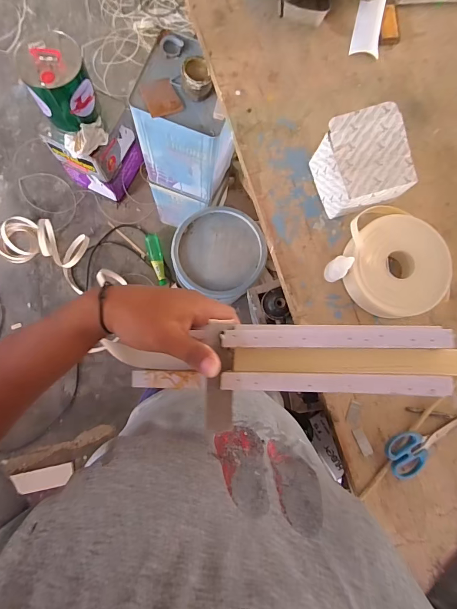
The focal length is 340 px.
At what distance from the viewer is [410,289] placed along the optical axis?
23.93 inches

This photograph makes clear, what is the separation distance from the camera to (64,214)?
1.477 m

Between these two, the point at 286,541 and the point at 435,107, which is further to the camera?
the point at 435,107

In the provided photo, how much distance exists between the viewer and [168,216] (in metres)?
1.400

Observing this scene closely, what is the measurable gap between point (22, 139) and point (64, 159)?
1.317ft

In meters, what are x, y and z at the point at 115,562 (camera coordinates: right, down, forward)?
(-0.063, 0.143, 0.189)

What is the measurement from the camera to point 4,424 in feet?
1.061

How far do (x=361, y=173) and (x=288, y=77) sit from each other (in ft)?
0.902

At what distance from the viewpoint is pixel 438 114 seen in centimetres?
69.2

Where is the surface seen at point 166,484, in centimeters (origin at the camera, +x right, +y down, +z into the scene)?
(-4.3, 12.5, 23.7)

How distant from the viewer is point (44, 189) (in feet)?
4.866

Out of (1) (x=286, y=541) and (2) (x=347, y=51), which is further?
(2) (x=347, y=51)

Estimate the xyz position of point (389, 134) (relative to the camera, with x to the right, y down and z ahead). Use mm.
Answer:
(263, -279, 569)

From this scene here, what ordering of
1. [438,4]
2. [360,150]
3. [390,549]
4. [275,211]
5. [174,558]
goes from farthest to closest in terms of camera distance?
[438,4] → [275,211] → [360,150] → [390,549] → [174,558]

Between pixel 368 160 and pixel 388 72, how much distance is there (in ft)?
0.926

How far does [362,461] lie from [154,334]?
49.0cm

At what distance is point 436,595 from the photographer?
0.309 metres

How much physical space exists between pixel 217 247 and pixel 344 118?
2.027 feet

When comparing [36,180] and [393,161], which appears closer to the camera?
[393,161]

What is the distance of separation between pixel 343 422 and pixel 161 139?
0.796 m

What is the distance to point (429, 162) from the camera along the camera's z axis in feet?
2.205

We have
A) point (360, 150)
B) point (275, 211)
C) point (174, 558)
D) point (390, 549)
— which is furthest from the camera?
point (275, 211)

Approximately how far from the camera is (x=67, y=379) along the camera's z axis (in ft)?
4.511
